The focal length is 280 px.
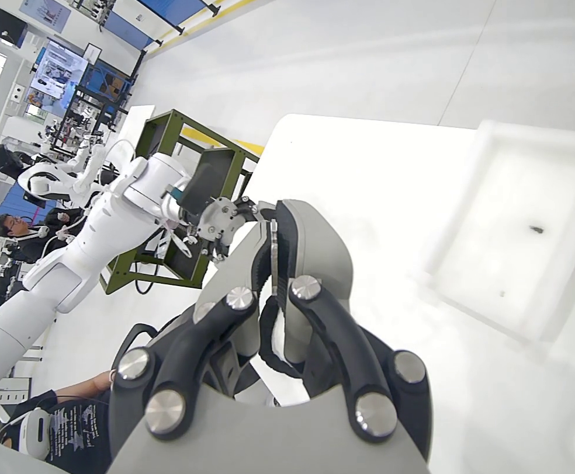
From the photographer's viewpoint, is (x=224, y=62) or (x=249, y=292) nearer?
(x=249, y=292)

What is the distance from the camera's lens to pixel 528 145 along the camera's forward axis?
13.70 inches

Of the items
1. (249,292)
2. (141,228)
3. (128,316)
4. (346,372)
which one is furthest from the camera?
(128,316)

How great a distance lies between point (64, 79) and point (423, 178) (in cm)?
600.4

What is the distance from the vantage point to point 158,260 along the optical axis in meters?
1.369

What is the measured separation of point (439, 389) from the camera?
0.388 meters

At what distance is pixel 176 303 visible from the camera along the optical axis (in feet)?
6.929

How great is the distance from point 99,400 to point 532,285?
123.3cm

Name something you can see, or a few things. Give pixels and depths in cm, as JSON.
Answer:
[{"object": "shallow white foam tray", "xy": [479, 279], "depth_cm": 37.5}, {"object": "thin metal key", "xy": [273, 251], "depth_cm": 11.6}]

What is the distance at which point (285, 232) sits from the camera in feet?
0.385

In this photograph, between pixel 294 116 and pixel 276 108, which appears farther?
pixel 276 108

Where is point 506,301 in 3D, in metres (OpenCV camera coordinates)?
(0.274, 0.082, 0.348)

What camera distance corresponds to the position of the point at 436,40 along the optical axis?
1184 millimetres

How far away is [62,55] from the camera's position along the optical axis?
4.075 metres

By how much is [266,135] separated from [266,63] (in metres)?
0.747

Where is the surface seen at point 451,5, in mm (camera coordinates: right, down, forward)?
(759, -1067, 1167)

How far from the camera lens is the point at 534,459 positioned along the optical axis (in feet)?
0.988

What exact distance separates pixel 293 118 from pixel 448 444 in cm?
74.5
